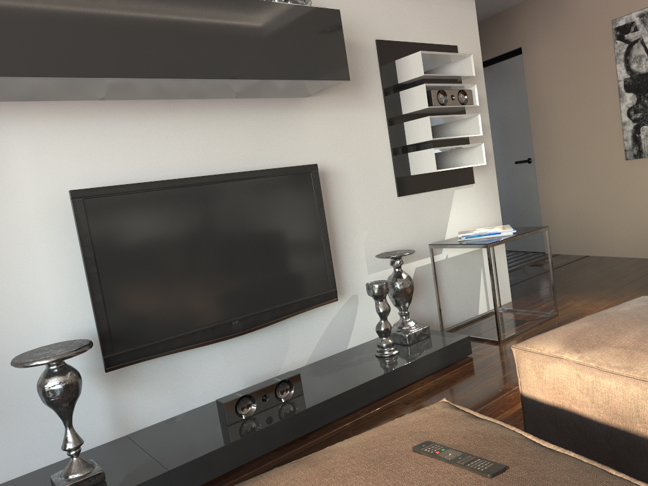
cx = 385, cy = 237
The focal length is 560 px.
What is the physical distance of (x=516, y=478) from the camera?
1.00 m

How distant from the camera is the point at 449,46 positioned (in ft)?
11.7

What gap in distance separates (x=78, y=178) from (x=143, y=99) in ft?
1.38

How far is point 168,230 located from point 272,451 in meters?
0.98

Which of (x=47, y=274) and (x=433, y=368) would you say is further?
(x=433, y=368)

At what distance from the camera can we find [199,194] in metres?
2.34

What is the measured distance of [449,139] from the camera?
11.0ft

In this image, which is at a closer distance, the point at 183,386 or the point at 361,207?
the point at 183,386

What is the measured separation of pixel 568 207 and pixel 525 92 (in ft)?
4.12

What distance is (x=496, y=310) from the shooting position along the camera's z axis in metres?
3.06

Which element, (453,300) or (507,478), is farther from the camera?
(453,300)

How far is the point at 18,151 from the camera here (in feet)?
6.69

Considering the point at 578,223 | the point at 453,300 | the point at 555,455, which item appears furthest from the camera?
the point at 578,223

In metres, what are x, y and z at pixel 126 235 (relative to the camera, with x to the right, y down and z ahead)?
(-1.00, -0.01, 2.15)

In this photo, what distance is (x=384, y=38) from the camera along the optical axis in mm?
3226

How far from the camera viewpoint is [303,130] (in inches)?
112

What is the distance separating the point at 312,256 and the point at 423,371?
0.78m

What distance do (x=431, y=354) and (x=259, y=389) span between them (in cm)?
87

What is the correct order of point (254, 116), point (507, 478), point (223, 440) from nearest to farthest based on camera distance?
point (507, 478), point (223, 440), point (254, 116)

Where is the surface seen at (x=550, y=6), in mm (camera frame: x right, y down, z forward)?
(1533, -2133, 5145)

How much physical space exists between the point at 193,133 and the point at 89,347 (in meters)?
1.04

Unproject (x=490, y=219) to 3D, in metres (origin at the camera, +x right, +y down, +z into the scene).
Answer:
(0.73, -0.12, 3.84)

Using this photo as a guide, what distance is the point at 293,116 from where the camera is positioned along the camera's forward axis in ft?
9.22
